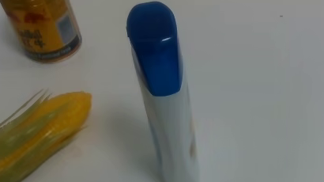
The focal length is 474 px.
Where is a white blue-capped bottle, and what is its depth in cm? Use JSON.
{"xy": [162, 97], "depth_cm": 32.7}
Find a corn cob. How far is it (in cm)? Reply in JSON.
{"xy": [21, 152], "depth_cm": 42.1}
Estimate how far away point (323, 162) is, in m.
0.443
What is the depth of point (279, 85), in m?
0.503
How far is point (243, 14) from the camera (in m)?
0.576
